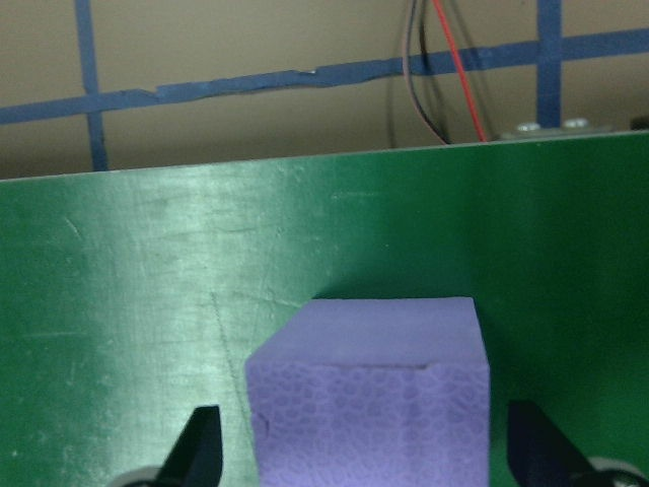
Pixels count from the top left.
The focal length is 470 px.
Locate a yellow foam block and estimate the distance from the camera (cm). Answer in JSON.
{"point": null, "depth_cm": null}
How far does the spot at (23,18) lie from the point of view of this shot in cm? Answer in JSON.
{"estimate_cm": 27.1}
What's the depth to the purple block at (369,395) in cm? Answer in JSON.
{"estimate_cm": 12.1}
What depth does the camera see the spot at (377,229) at in cm? Answer in JSON.
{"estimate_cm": 17.1}
